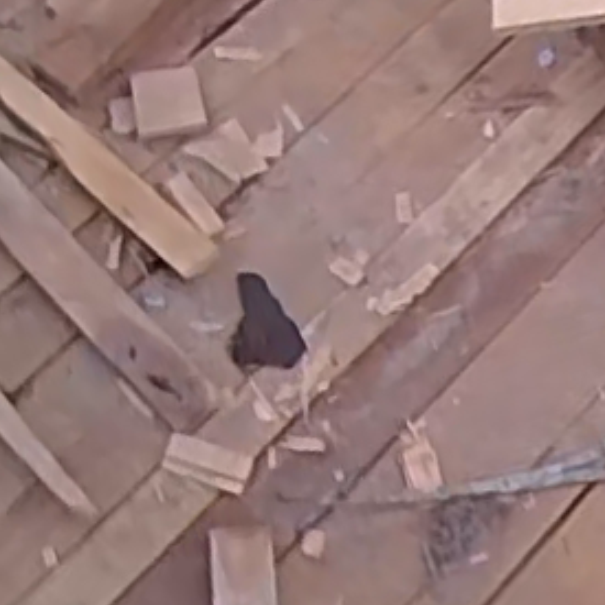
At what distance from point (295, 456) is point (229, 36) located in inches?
20.60

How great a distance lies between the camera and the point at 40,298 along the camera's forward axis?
4.307 feet

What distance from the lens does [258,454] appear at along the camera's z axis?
1.26 metres

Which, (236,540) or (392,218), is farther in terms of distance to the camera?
(392,218)

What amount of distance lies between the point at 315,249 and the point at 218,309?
12.6 centimetres

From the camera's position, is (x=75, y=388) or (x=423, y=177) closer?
(x=75, y=388)

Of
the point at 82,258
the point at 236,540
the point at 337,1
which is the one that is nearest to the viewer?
the point at 236,540

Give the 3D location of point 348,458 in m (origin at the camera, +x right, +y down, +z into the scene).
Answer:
(0.046, 0.155, 1.244)

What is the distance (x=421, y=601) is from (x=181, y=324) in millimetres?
374

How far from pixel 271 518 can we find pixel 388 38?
58.6 centimetres

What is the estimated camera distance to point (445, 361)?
4.267 feet

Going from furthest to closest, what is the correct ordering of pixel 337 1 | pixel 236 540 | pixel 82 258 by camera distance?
pixel 337 1 → pixel 82 258 → pixel 236 540

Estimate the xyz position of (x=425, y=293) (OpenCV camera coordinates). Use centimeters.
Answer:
(13.0, -0.9, 133.4)

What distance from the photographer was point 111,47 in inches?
55.98

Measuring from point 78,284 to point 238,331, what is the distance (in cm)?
17.5

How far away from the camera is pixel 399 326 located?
132.5 cm

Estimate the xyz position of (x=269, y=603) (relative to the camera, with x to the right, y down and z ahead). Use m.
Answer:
(-0.031, 0.287, 1.186)

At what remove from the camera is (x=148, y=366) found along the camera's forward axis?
1275 millimetres

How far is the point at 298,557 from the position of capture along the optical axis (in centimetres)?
120.8

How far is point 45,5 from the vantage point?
1424mm

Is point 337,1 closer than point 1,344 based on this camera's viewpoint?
No

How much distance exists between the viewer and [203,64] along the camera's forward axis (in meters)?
1.45

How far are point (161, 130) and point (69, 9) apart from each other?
16.5 cm
